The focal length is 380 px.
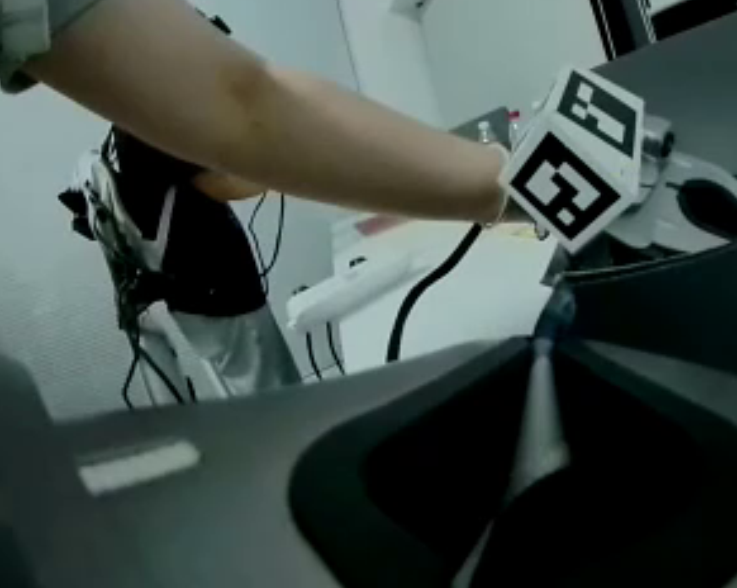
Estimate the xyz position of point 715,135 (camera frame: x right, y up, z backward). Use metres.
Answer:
(0.477, 0.195, -0.354)

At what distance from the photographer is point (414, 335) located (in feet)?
1.503

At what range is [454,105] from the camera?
5.535 feet

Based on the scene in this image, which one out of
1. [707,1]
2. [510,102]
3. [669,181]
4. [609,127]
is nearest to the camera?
[609,127]

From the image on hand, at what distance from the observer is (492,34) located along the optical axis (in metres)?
1.123

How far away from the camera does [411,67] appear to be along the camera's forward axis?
5.895 feet

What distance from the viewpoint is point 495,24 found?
3.552 ft

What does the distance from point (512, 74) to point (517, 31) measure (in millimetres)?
166

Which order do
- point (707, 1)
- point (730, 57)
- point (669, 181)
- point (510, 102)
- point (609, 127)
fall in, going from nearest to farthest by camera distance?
1. point (609, 127)
2. point (669, 181)
3. point (730, 57)
4. point (707, 1)
5. point (510, 102)

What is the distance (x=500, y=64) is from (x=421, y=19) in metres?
0.812

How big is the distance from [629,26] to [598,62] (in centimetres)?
12.6

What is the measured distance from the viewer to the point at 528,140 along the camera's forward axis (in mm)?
171

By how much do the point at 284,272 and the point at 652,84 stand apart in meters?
1.859

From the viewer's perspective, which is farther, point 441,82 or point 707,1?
point 441,82

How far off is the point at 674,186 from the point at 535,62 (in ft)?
3.499

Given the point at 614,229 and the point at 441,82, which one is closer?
the point at 614,229

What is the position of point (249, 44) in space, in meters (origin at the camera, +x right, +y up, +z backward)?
(-0.681, 1.130, -1.739)

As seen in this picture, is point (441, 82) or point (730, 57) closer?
point (730, 57)

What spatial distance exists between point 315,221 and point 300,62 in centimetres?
79.0

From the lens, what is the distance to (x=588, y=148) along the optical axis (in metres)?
0.149

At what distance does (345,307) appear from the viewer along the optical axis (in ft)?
1.986

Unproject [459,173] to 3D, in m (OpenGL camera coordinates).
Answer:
(0.063, 0.086, -0.270)

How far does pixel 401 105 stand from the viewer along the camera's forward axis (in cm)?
185.4
